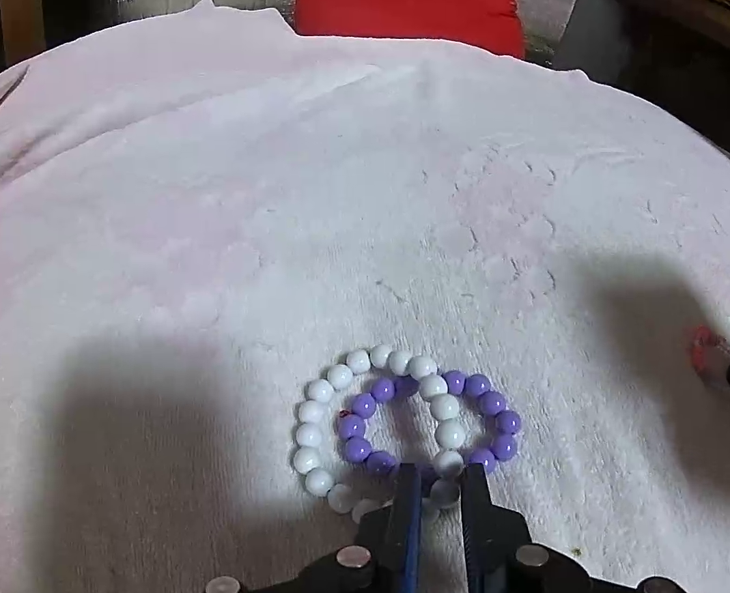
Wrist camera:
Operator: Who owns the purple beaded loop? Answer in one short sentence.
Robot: I can't tell from the photo who owns it.
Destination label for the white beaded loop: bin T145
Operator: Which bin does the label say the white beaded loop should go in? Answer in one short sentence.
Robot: The label says it should go in bin T145.
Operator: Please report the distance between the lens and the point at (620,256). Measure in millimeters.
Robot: around 204mm
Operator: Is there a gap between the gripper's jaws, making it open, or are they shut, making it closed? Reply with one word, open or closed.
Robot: Open
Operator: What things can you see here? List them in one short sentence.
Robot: I can see a white beaded loop, a purple beaded loop, a pale cloth, a dark gripper, a reddish item at the right edge and something red at the back.
